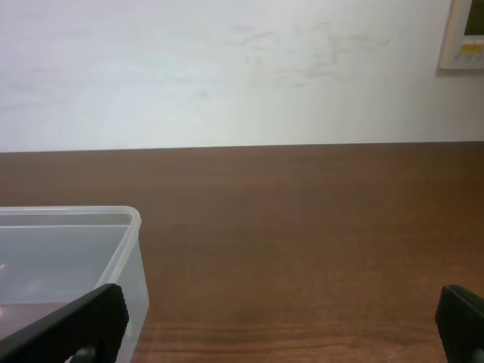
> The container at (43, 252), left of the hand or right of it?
Should be left.
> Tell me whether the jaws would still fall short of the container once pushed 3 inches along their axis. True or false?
true
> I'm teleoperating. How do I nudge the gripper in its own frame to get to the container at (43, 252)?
It's 7.9 inches to the left, 3.9 inches down and 6.0 inches forward in the gripper's frame.
